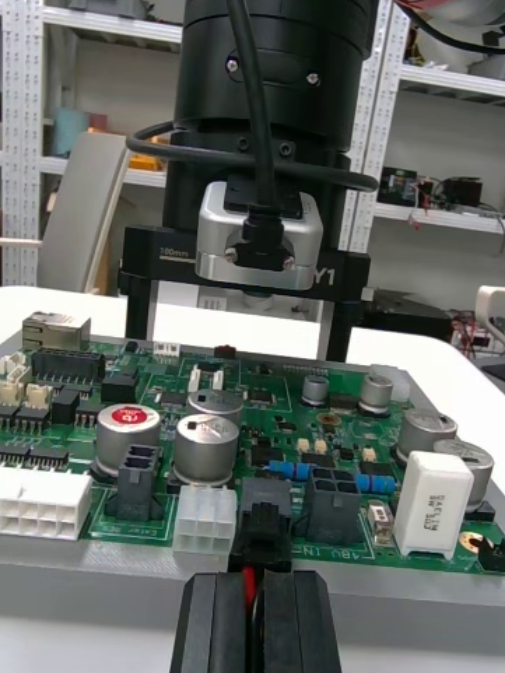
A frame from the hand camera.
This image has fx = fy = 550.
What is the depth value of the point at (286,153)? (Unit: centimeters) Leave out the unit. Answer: 22.9
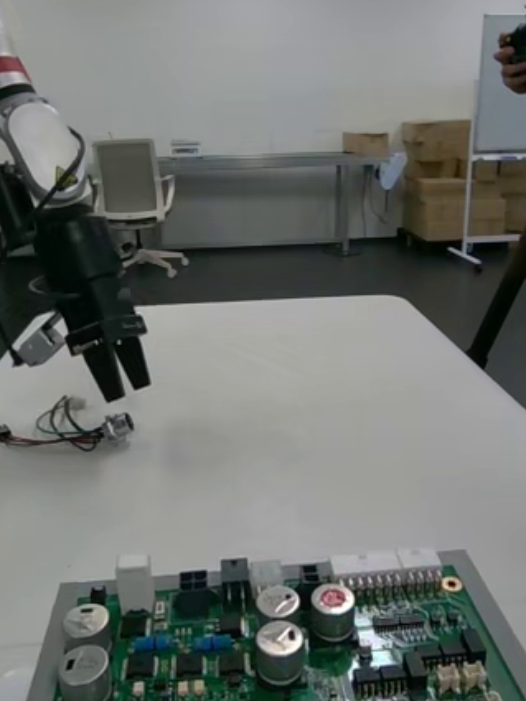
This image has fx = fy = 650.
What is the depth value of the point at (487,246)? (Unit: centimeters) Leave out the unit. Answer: 485.0
